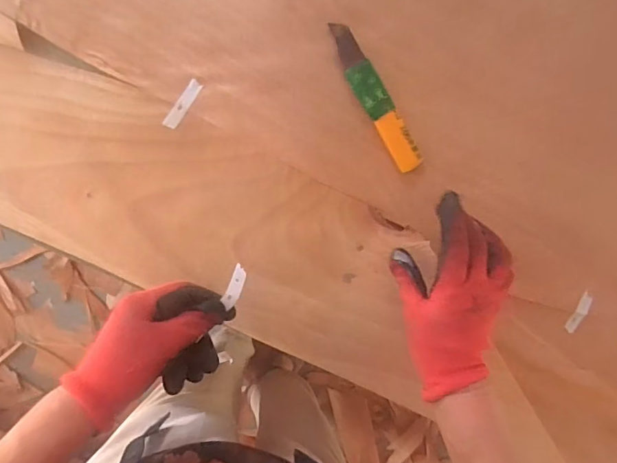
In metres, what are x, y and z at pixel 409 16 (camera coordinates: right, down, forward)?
(0.108, -0.232, 0.487)

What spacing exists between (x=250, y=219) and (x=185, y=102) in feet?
0.441

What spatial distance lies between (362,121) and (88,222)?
0.303m

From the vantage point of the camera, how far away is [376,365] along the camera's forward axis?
49.2 centimetres

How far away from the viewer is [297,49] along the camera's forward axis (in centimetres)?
46.6

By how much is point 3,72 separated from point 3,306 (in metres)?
0.976

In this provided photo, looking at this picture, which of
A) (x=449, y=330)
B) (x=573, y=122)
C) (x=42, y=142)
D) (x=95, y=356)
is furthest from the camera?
(x=573, y=122)

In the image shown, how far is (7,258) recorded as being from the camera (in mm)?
1189

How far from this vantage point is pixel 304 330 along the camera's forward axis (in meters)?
0.501

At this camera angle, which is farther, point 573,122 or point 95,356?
point 573,122

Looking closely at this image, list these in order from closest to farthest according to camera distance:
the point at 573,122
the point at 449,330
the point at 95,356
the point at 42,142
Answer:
the point at 95,356 → the point at 449,330 → the point at 42,142 → the point at 573,122

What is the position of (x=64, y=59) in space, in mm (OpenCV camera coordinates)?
(-236, -166, 438)

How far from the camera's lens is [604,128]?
0.497m

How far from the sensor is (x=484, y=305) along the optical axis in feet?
1.284

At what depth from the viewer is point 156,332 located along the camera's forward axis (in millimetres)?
367

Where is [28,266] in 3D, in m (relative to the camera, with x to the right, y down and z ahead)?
(-0.743, 0.092, 1.201)

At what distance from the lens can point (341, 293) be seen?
1.618ft

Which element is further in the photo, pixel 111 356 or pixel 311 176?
pixel 311 176

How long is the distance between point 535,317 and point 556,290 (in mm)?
39

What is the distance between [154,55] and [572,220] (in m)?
0.477

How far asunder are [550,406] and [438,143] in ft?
1.052

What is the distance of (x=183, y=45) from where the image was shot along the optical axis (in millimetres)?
452

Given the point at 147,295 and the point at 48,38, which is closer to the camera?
the point at 147,295
